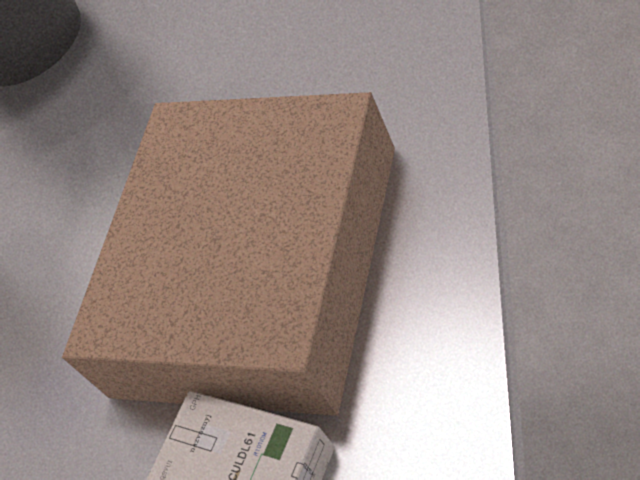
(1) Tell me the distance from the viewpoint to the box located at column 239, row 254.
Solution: 53 centimeters
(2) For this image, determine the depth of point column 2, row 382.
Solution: 60 centimeters
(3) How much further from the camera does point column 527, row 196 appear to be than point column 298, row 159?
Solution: 104 centimeters
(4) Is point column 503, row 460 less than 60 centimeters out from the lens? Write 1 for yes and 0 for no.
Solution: 1
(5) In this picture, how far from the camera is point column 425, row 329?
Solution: 53 centimeters
